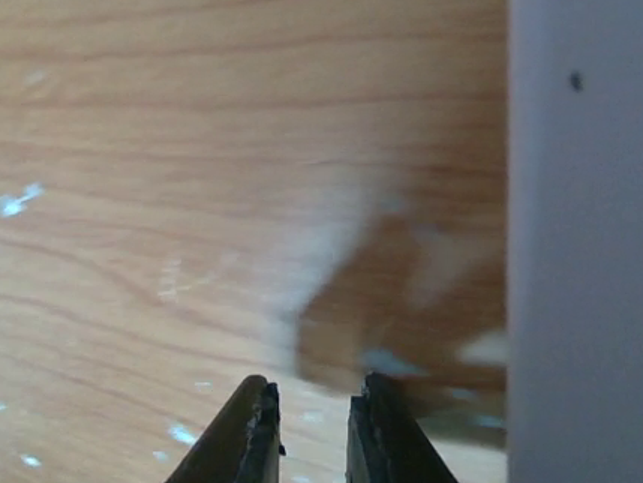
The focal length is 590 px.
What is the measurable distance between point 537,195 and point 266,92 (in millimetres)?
38

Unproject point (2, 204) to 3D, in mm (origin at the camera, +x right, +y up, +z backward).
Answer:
(-65, 7, -117)

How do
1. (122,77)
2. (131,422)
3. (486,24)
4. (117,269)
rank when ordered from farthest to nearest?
(131,422), (117,269), (122,77), (486,24)

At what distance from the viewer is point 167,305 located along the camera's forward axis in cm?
10.9

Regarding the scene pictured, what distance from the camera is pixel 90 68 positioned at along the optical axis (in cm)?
9.1

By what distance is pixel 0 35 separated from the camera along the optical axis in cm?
9.6

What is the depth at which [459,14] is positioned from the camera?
0.211ft

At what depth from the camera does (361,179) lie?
0.08m

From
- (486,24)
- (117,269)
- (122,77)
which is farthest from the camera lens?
(117,269)

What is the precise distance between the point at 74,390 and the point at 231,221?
0.07m

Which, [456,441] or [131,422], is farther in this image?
[131,422]

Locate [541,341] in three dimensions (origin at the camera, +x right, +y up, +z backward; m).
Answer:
(0.028, -0.013, -0.077)

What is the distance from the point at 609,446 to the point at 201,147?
0.07 m

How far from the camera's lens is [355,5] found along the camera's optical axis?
0.225 ft

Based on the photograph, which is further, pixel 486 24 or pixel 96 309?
pixel 96 309

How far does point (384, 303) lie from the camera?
0.09 metres

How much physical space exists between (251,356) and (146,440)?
45mm

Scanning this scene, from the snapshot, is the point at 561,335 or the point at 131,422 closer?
the point at 561,335

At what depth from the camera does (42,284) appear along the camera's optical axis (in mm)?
123

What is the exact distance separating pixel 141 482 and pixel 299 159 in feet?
0.33

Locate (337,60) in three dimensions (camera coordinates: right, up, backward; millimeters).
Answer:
(2, 23, -73)

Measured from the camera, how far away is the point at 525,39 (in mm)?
62
